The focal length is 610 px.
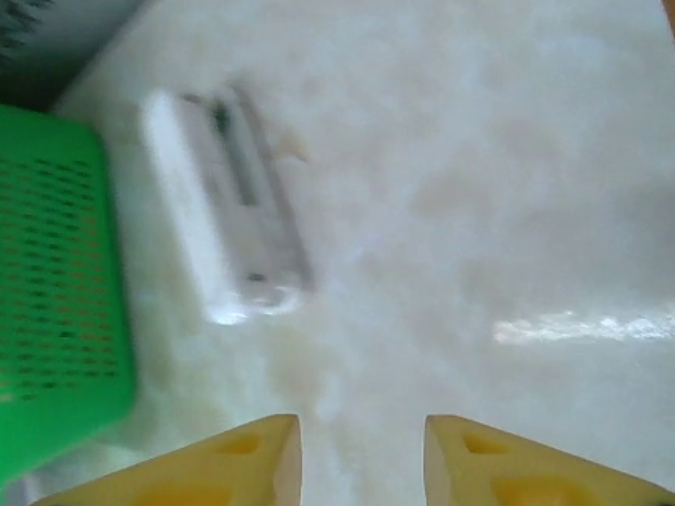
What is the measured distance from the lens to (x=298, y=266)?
254 mm

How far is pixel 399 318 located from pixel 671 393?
9.3 cm

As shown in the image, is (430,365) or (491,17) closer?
(491,17)

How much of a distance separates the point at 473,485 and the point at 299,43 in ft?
0.685

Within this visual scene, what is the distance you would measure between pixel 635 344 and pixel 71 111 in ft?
1.330

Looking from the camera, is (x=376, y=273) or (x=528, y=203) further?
(x=376, y=273)

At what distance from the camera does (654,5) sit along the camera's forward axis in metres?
0.143

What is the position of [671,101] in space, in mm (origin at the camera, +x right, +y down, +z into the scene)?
(82, -37, 143)

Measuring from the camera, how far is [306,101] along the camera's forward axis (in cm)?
24.4

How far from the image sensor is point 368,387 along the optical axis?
23.6cm

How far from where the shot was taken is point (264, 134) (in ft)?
0.876

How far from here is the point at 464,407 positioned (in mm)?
202

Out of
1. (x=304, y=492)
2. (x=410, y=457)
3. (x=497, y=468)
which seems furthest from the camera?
(x=304, y=492)

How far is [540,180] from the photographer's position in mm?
172

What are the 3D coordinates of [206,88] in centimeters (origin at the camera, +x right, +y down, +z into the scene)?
(-6.5, -8.2, 29.8)

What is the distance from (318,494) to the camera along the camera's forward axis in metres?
0.267

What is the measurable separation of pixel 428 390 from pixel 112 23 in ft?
0.978
